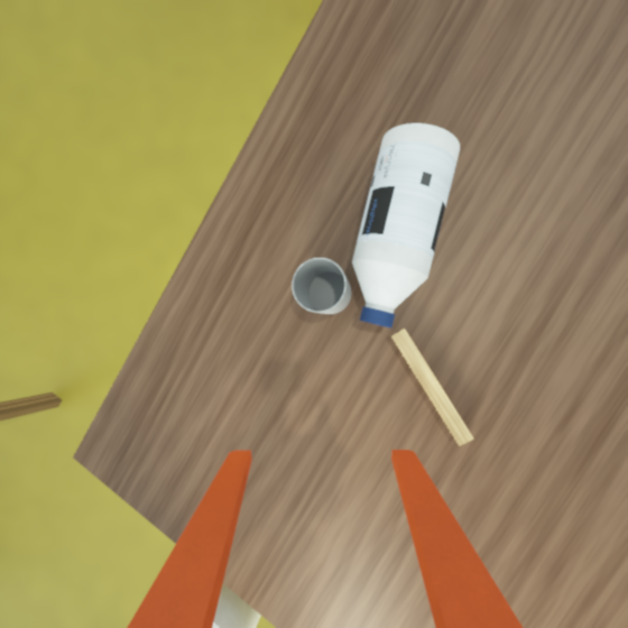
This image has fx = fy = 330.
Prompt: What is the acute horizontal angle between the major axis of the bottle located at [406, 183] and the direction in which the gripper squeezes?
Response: 75°

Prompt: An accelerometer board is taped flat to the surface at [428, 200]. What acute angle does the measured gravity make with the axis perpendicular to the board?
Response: 32°

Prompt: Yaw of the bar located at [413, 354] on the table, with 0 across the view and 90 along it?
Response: 59°

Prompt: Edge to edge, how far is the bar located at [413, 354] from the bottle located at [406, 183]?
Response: 0.4 in

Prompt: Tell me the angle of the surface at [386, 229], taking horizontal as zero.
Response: 16°

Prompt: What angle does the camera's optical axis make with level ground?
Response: 78°

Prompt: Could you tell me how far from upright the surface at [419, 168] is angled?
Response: 82°

